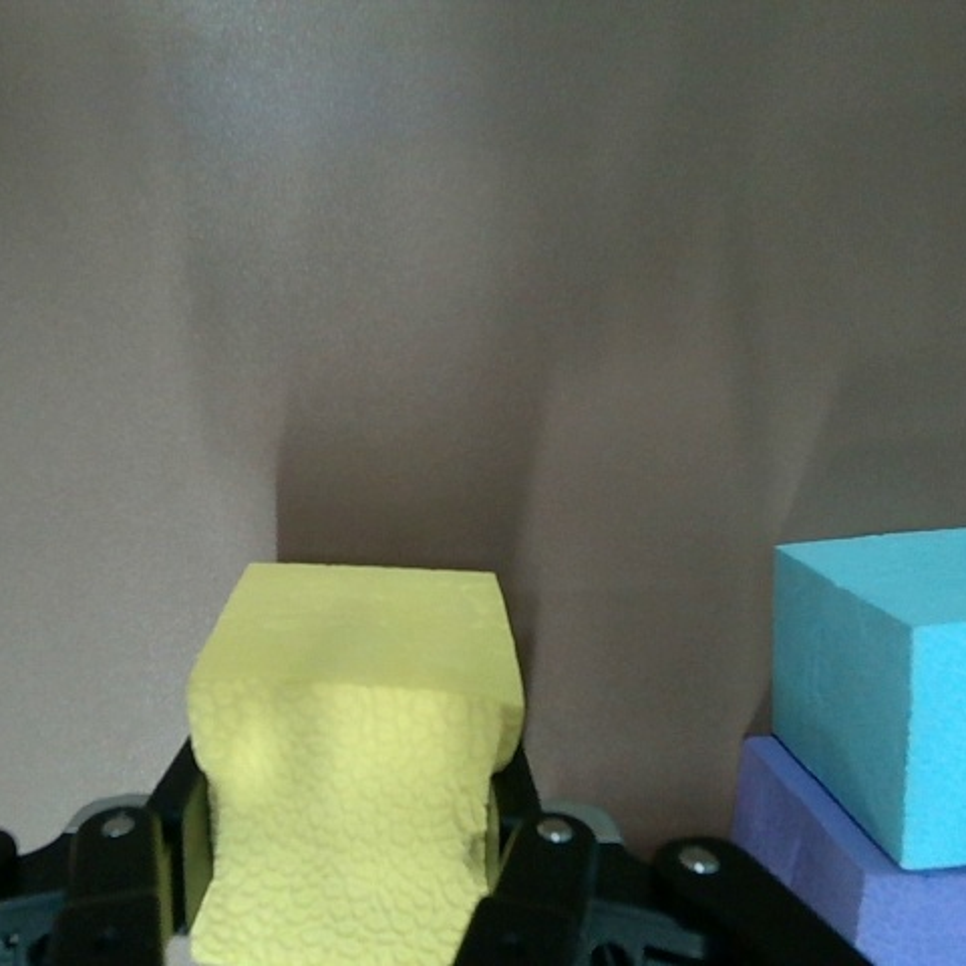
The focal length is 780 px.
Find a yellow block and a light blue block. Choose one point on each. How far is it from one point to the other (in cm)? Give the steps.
Yellow block: at (355, 693), depth ≈ 13.0 cm
Light blue block: at (906, 632), depth ≈ 16.3 cm
Difference across the image ≈ 11.4 cm
Depth difference = 16.3 − 13.0 = 3.3 cm
Total distance = √(difference across the image² + depth difference²) = √(11.4² + 3.3²) = 11.9 cm
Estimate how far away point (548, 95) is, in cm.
18.9
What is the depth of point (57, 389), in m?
0.197
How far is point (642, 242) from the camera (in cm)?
19.8
